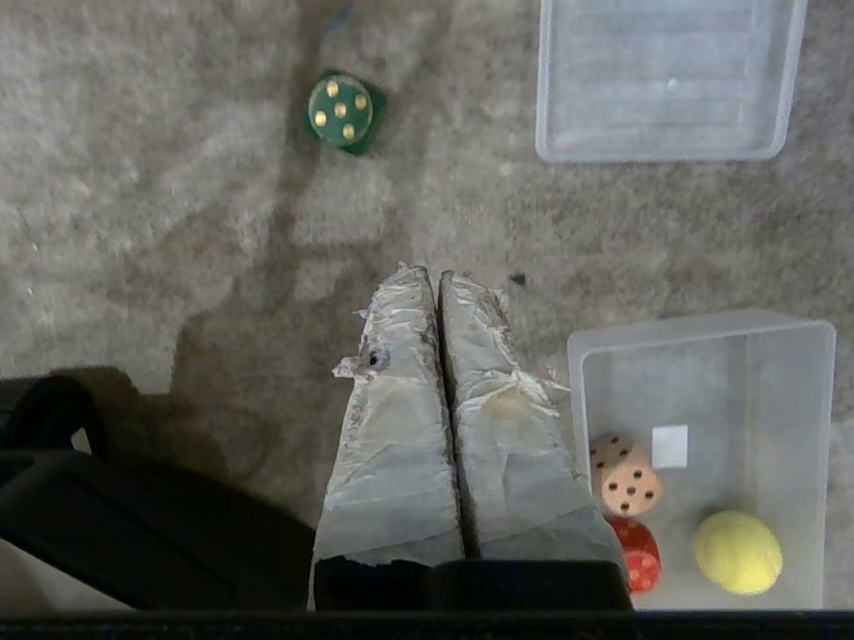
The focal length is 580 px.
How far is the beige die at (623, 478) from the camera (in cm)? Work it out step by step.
Actual size ≈ 6.7 cm
Edge pixels: (604, 437), (640, 514)
Apparent size = √((640 - 604)² + (514 - 437)²) = 85 px
Depth = focal length · actual size / apparent size = 580 · 6.7 / 85 = 45.7 cm
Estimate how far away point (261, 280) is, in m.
0.49
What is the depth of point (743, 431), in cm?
49.9
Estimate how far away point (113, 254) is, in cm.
49.2
